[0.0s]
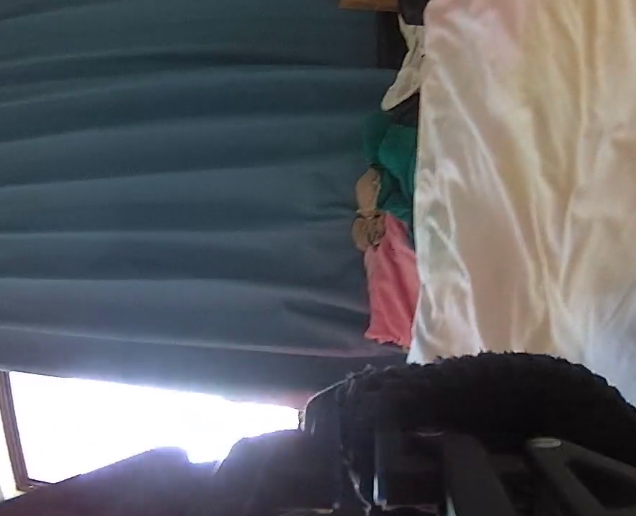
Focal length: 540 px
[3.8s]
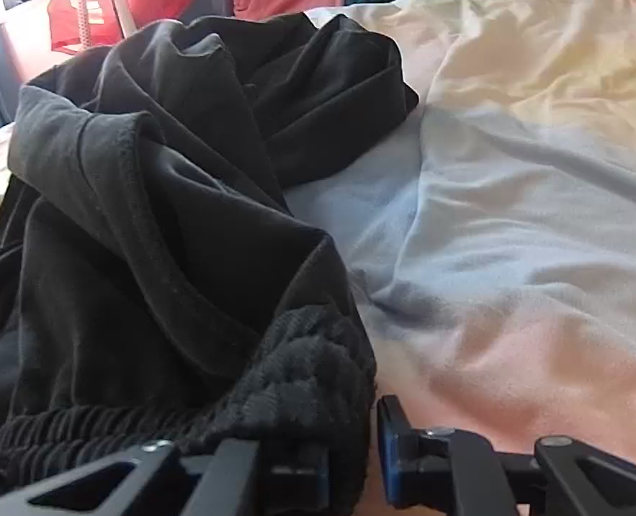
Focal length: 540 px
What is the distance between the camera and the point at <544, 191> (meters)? Around 0.29 m
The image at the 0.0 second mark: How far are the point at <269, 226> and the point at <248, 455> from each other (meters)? Around 1.73 m
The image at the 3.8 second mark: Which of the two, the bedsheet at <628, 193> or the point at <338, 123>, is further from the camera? The point at <338, 123>
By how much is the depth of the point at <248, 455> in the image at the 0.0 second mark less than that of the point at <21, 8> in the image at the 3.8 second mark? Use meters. 1.51 m
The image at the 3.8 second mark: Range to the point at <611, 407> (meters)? Around 0.17 m
